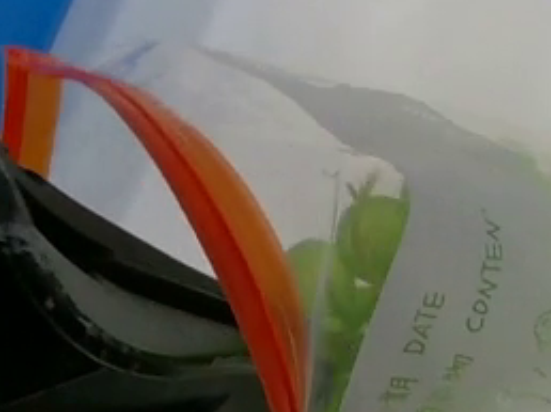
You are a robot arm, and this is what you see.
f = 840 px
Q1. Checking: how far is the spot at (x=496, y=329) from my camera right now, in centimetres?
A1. The camera is 16.1 centimetres from the spot at (x=496, y=329).

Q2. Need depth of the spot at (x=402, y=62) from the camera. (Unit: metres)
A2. About 0.407 metres.

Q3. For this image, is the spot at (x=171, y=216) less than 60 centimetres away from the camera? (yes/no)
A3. Yes

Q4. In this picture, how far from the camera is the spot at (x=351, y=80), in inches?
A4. 16.3 inches from the camera.

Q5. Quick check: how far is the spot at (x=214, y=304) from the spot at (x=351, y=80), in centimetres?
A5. That's roughly 26.7 centimetres.

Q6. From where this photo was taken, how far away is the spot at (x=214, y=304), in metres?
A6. The spot at (x=214, y=304) sits about 0.164 metres away.

